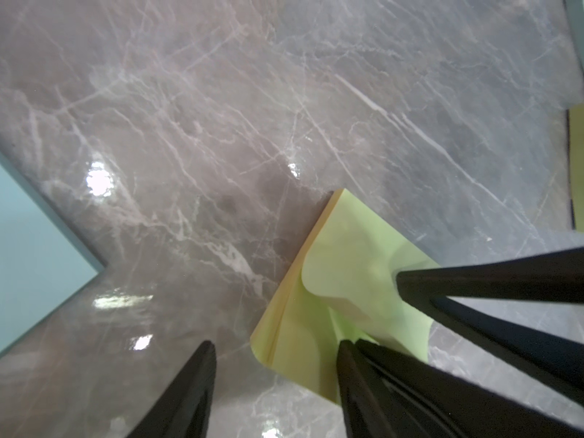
**Is 6 centimeters more than the distance from the fingertips to the blue page at column 14, row 263? Answer yes or no.**
no

